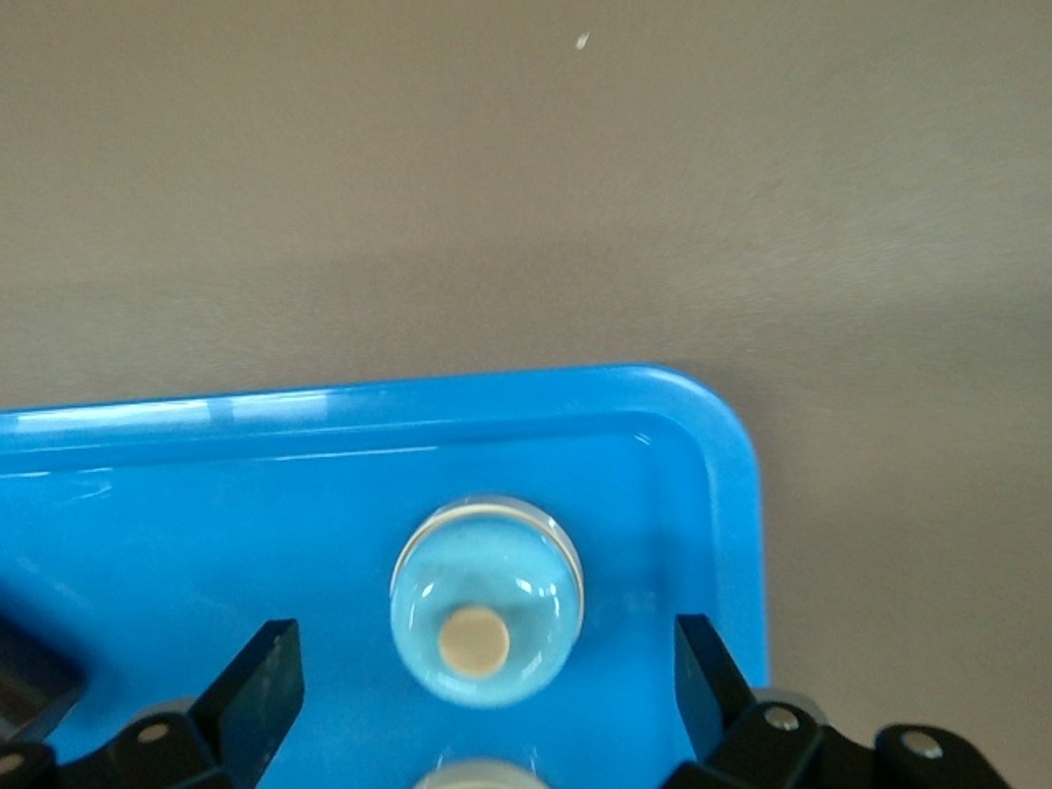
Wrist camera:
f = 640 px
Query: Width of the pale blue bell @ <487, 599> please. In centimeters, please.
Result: 5.7 cm
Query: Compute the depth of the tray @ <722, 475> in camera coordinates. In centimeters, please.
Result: 18.2 cm
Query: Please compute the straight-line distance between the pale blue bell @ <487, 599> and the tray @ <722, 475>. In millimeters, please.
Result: 75 mm
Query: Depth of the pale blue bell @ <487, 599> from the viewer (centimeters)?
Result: 17.6 cm
